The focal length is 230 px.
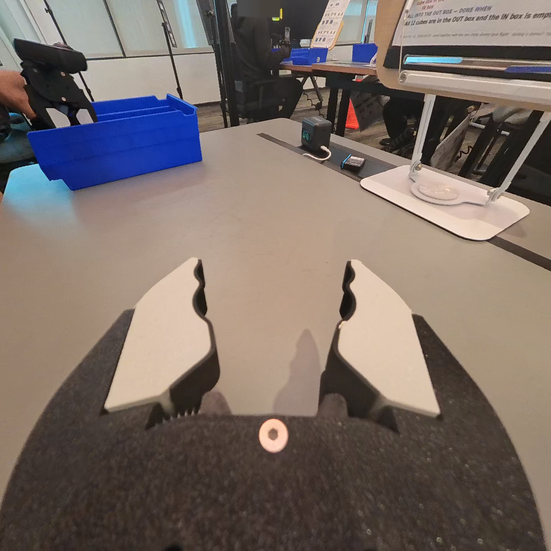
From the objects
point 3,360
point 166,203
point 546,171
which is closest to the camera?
point 3,360

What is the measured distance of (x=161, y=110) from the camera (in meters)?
0.587

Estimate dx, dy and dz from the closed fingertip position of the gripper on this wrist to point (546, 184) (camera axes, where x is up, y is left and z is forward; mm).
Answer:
(307, -946, 663)

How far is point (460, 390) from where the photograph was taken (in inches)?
2.47

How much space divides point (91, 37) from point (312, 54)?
3.494m

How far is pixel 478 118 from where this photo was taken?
2795mm

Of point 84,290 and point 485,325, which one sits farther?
point 84,290

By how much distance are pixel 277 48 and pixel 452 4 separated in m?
2.467

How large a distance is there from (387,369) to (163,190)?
484 mm

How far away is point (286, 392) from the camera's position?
18.8 cm

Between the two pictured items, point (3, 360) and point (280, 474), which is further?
point (3, 360)

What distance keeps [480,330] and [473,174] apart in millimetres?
2575

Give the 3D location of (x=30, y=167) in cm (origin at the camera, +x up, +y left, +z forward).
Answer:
(24.6, 55.9, 52.7)

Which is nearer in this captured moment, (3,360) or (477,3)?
(3,360)

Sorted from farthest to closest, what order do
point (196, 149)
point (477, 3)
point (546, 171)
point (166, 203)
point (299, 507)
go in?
point (546, 171) → point (196, 149) → point (166, 203) → point (477, 3) → point (299, 507)

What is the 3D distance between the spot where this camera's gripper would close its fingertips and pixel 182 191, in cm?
37.1

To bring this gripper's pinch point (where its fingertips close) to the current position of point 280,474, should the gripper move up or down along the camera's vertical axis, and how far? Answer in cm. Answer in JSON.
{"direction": "down", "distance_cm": 4.7}

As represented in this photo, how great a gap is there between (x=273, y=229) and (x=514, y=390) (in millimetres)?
300

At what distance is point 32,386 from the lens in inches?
7.63

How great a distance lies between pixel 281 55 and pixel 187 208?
251.8cm

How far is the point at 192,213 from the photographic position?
1.245 feet

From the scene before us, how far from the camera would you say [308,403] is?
0.182 m

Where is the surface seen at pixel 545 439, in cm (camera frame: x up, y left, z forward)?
(-11.5, -19.0, 16.3)

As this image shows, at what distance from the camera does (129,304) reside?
0.828 feet

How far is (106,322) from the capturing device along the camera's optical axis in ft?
0.778

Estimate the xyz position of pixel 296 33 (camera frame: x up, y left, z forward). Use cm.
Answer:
(370.7, -31.9, 354.5)

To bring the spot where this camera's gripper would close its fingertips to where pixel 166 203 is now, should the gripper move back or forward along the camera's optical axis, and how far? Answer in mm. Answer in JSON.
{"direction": "forward", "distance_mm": 262}
